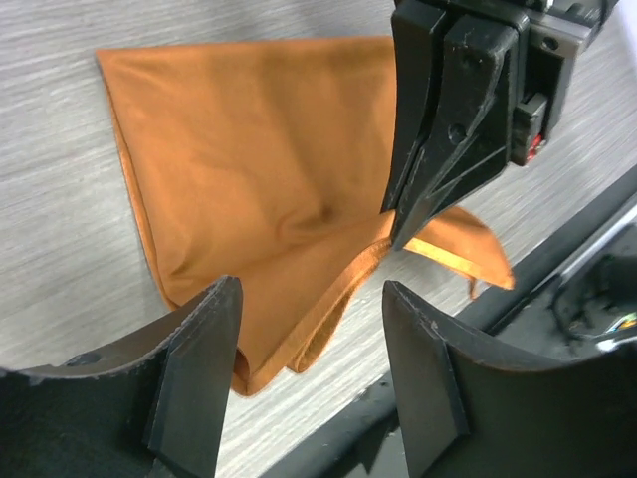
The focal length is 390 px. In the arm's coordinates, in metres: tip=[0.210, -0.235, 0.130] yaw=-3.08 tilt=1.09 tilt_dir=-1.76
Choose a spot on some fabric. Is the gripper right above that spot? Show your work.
Fabric: at (255, 144)
Where the gripper would land: (275, 291)
Gap right in the picture ≈ 0.010 m (measured parallel to the ground, though from here the point appears left of the landing spot)
Gap up in the picture ≈ 0.104 m
Picture right, in the arm's axes = (cos(yaw), sin(yaw)) = (cos(-3.08), sin(-3.08)) = (-0.998, -0.062)
Picture up, in the arm's axes = (-sin(yaw), cos(yaw)) = (0.062, -0.998)
Move = gap right * picture right + gap up * picture up = 0.010 * (-0.998, -0.062) + 0.104 * (0.062, -0.998) = (-0.004, -0.104) m
New position = tip + move = (0.210, -0.235) + (-0.004, -0.104) = (0.206, -0.339) m
Distance to move = sqrt((-0.004)^2 + (-0.104)^2) = 0.104 m
Lined up (within 0.02 m)? 0.104 >= 0.02, so no
